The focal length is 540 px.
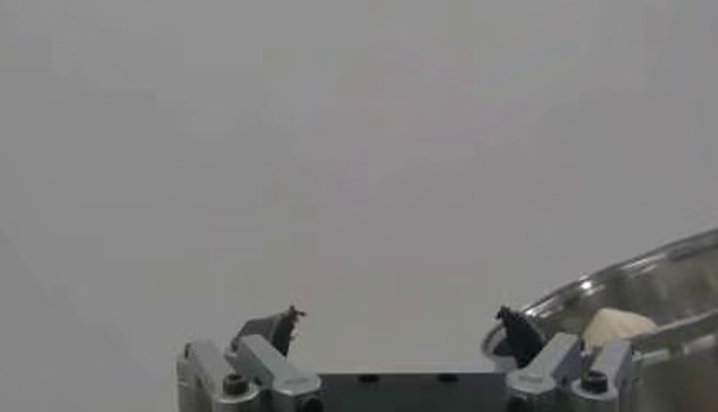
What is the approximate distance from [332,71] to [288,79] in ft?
0.212

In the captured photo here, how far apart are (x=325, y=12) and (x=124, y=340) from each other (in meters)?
0.525

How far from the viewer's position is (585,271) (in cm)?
77.6

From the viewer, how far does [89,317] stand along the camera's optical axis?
0.701 meters

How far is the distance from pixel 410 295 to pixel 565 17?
0.498 metres

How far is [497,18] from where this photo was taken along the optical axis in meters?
0.818

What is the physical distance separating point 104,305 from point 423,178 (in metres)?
0.455

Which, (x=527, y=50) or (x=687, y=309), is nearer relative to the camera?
(x=687, y=309)

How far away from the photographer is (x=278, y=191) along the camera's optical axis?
743mm

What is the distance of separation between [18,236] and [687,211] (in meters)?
0.943

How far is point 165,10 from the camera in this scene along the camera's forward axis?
0.756m

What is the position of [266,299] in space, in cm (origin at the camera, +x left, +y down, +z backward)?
(12.2, 12.3, -72.5)

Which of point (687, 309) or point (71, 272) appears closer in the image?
point (687, 309)

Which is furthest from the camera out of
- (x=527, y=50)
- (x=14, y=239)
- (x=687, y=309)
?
(x=527, y=50)

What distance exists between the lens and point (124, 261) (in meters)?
0.713

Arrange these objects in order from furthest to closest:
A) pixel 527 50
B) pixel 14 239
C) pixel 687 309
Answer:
pixel 527 50 → pixel 14 239 → pixel 687 309

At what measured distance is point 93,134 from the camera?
0.726 metres

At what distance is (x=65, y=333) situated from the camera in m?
0.697

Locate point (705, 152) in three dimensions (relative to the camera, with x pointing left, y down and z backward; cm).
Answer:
(-54.4, -8.4, -83.1)

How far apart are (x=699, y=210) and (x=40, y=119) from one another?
954 millimetres

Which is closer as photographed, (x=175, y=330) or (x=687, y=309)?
(x=687, y=309)

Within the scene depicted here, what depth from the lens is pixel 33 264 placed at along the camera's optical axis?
2.301ft

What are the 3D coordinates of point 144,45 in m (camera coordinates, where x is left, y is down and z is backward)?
(0.294, -0.221, -0.746)
